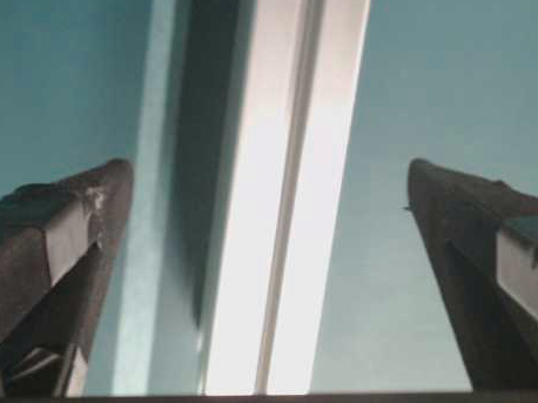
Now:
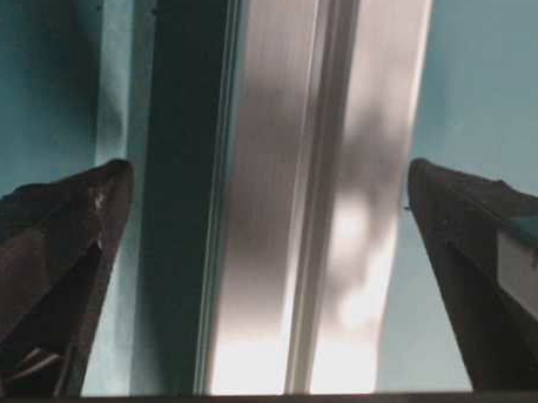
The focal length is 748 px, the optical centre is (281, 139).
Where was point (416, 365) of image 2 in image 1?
[372, 252]
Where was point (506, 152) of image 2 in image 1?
[440, 93]
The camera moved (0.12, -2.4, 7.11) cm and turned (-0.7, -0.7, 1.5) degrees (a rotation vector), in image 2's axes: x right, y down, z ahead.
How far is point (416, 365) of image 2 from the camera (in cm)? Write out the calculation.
Match in image 1: (372, 252)
Lens distortion: small
With the camera's turn undone = (372, 252) rotated by (0.7, 0.7, -1.5) degrees = (384, 240)
Shift in y = 240 − 365 = -125 px
Pixels from centre = 240 − 139 = 101 px
Depth = (focal length × move down − pixels from centre × move ahead) ÷ shift = (748 × (-2.4) − 101 × 7.11) ÷ (-125) = (-1795.2 − 718.11) ÷ (-125) = -2513.31 ÷ (-125) = 20.1 cm
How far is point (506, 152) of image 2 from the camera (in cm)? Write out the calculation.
Match in image 1: (440, 93)
Lens distortion: small
With the camera's turn undone = (440, 93) rotated by (0.7, 0.7, -1.5) degrees = (448, 79)
Shift in y = 79 − 152 = -73 px
Pixels from centre = 79 − 139 = -60 px
Depth = (focal length × move down − pixels from centre × move ahead) ÷ shift = (748 × (-2.4) − (-60) × 7.11) ÷ (-73) = (-1795.2 − (-426.6)) ÷ (-73) = -1368.6 ÷ (-73) = 18.7 cm
